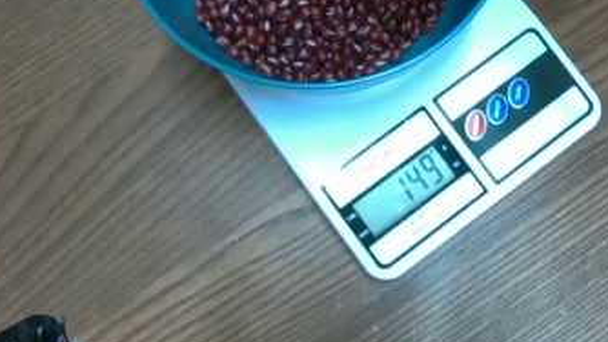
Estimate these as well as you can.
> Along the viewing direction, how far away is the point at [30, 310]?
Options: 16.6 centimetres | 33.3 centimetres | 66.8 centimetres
33.3 centimetres
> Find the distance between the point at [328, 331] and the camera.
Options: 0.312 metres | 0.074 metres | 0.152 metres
0.312 metres
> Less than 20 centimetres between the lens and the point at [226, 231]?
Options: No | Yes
No
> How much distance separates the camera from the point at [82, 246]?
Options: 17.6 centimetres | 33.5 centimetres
33.5 centimetres
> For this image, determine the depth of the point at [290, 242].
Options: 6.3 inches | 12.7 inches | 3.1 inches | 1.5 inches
12.7 inches
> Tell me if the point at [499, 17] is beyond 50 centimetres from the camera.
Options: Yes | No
No
